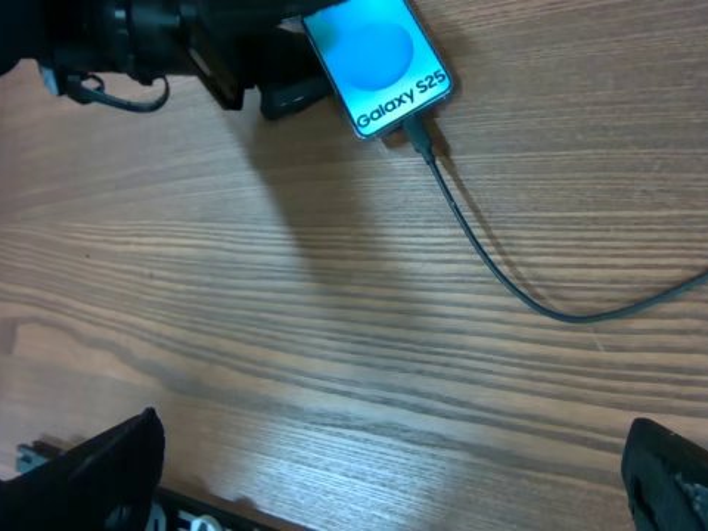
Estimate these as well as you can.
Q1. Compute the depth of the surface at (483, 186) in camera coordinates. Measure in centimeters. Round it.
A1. 29 cm

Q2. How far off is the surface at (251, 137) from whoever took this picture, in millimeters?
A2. 393 mm

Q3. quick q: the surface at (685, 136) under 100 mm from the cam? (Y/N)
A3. N

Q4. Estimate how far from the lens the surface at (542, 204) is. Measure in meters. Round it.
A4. 0.27 m

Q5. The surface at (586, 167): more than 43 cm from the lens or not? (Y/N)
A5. N

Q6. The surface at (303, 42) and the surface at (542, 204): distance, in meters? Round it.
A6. 0.20 m

